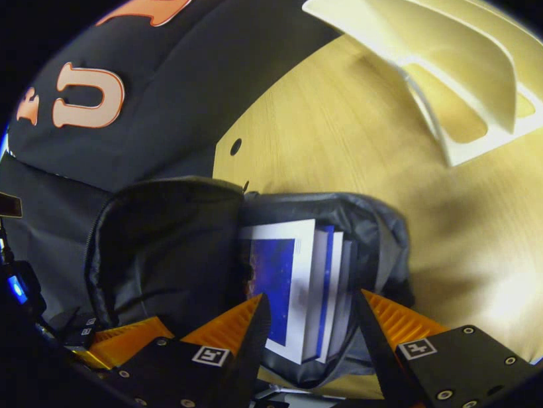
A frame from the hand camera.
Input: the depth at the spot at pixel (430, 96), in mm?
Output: about 163 mm
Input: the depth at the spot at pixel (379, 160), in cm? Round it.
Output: about 21 cm
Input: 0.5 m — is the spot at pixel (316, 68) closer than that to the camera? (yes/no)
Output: yes
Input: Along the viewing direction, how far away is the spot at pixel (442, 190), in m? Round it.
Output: about 0.15 m
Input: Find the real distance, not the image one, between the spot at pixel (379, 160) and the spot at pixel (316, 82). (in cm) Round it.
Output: about 25 cm
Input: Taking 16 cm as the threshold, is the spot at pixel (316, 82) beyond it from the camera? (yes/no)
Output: yes
